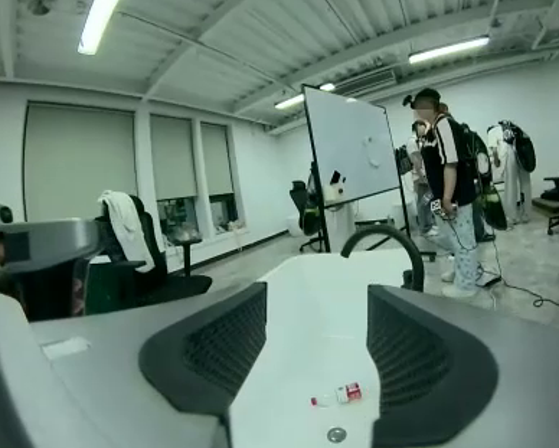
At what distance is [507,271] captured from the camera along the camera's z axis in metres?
1.243

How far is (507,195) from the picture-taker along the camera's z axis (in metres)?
1.848

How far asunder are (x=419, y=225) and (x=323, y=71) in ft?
8.679

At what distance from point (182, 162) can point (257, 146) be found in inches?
65.67

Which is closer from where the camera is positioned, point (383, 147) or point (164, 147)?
point (383, 147)

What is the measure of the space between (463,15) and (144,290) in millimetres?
4216

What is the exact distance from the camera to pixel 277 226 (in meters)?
4.829

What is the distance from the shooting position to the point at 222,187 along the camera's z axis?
4148 mm

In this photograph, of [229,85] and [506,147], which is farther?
[229,85]

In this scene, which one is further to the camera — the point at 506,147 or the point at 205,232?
the point at 205,232

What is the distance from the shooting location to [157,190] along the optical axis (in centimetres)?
323.7

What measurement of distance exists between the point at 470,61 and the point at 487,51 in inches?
14.09

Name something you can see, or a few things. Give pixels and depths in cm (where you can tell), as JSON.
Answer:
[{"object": "small bottle", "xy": [343, 396]}, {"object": "bathtub", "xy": [290, 308], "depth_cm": 116.6}, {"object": "faucet", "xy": [417, 264], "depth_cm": 36.8}, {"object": "whiteboard", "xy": [349, 143], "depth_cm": 148.7}]

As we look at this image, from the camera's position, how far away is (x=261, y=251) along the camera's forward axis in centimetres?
393.3

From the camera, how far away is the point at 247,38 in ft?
6.505

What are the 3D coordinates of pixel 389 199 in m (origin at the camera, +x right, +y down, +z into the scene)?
(1.992, -0.399, 3.615)

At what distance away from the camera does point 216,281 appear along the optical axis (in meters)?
2.885

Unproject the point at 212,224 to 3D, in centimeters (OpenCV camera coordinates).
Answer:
(-115.5, 1.7, 379.5)
